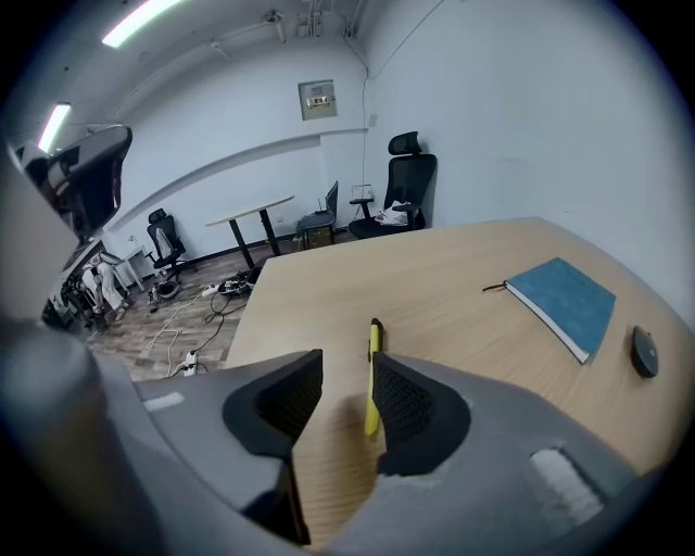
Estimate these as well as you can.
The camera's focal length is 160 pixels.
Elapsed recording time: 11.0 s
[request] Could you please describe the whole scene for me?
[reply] The view looks past two dark gripper fingers at a light wooden tabletop, with a slim yellow and black object between them and a blue notebook to the right. Behind the table is a white-walled room with office chairs, another table and cables on the floor. Bright strip lights hang from the ceiling.
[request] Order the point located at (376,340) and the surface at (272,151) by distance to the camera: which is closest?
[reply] the point located at (376,340)
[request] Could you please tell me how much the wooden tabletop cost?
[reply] Sorry, I can't tell its price.
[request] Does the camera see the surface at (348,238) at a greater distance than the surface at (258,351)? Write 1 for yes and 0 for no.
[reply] 1
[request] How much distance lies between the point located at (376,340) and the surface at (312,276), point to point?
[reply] 156 mm
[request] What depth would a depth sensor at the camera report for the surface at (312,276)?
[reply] 258 mm
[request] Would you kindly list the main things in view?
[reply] I can see a blue notebook, a slim yellow and black object, a small dark rounded object, gripper fingers, tables, office chairs, cables and ceiling lights.
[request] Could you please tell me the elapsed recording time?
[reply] The elapsed recording time is 11.0 s.
